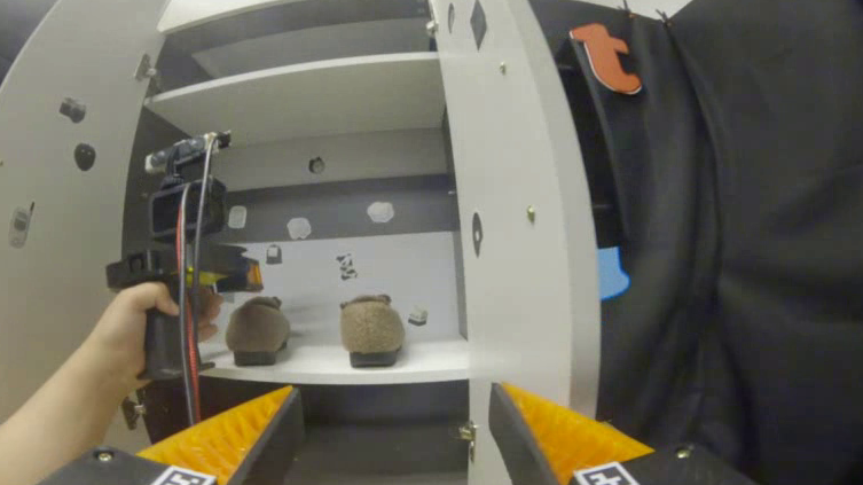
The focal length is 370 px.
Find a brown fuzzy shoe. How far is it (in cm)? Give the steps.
Position in the image: (370, 319)
Opposite edges: (340, 333), (403, 329)
Size in pixels = √((403 - 340)² + (333 - 329)²) = 63 px
Physical size ≈ 7.5 cm
Distance = focal length · physical size / size in pixels = 370 · 7.5 / 63 = 44.0 cm
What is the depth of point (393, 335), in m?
0.417
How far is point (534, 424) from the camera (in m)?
0.109
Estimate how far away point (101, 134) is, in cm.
36.8
